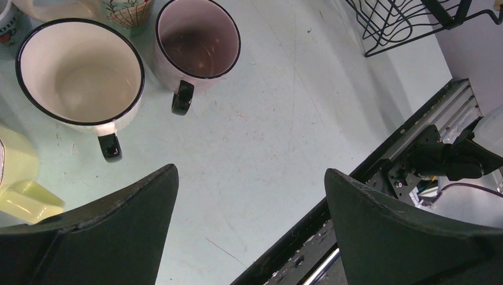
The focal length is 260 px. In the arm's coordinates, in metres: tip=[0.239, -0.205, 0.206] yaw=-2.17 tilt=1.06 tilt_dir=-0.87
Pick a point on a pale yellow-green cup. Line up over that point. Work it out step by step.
Pale yellow-green cup: pixel (28, 202)
Going straight down, the gripper lands at: (185, 174)
Error right in the picture ≈ -0.129 m
Error up in the picture ≈ -0.019 m
Picture right, in the arm's axes = (cos(yaw), sin(yaw)) = (cos(-2.17), sin(-2.17)) = (-0.564, -0.826)
Picture up, in the arm's axes = (-sin(yaw), cos(yaw)) = (0.826, -0.564)
Move = error right * picture right + error up * picture up = -0.129 * (-0.564, -0.826) + (-0.019) * (0.826, -0.564) = (0.057, 0.117) m
New position = tip + move = (0.239, -0.205) + (0.057, 0.117) = (0.296, -0.088) m
Length of the move = sqrt(0.057^2 + 0.117^2) = 0.130 m
Lined up to begin with (within 0.02 m)? 0.130 >= 0.02, so no
